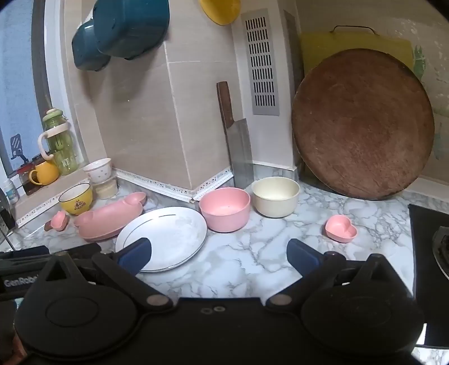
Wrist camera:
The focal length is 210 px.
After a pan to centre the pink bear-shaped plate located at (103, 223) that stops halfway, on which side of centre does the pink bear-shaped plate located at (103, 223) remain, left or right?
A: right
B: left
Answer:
B: left
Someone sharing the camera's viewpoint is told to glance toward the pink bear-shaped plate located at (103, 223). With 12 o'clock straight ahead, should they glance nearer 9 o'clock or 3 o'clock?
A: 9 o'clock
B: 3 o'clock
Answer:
A: 9 o'clock
